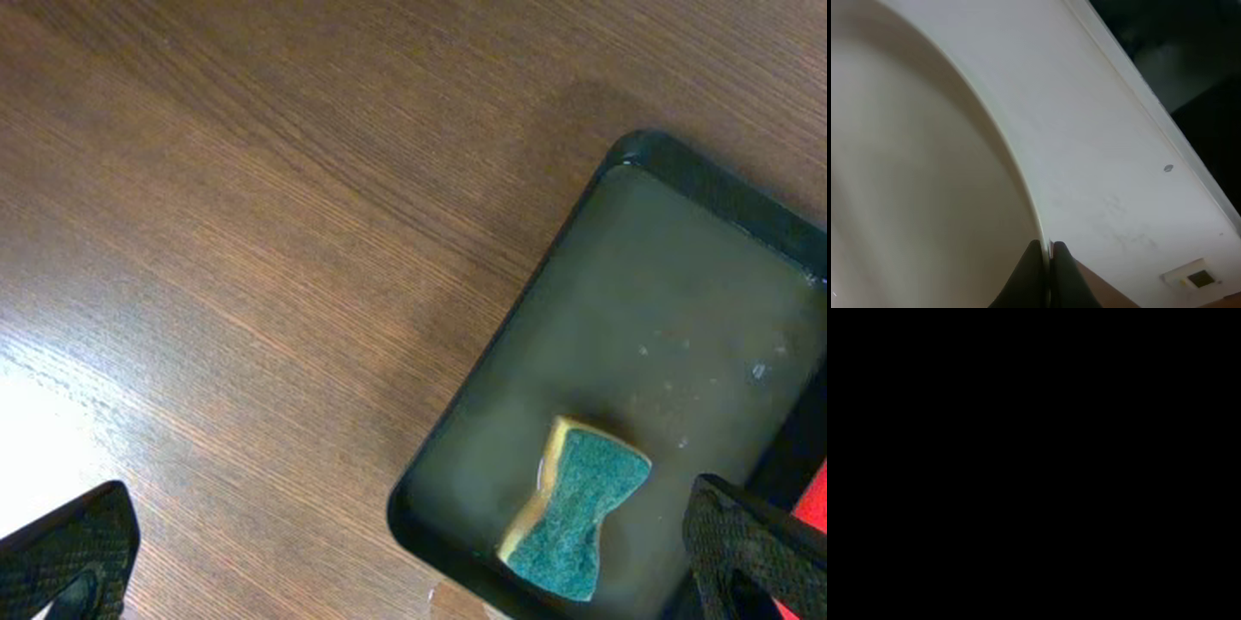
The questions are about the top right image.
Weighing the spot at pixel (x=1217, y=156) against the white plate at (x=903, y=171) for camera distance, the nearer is the white plate at (x=903, y=171).
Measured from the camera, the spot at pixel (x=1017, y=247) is twelve centimetres away.
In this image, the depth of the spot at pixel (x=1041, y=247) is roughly nine centimetres.
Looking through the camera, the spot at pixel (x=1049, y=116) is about fifty-one centimetres away.
